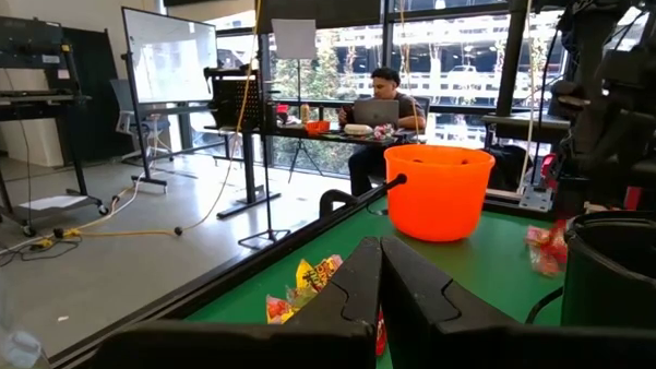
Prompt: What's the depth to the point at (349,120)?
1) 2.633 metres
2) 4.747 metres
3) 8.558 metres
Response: 1

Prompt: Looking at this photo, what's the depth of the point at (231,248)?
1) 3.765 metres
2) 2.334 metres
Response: 2

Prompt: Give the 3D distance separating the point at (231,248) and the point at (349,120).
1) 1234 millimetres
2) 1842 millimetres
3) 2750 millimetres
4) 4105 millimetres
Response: 1

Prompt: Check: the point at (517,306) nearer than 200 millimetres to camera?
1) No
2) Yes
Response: 1

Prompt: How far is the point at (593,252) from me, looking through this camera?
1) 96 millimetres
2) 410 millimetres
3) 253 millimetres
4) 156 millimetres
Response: 3

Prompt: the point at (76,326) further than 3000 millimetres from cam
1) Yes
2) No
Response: 2

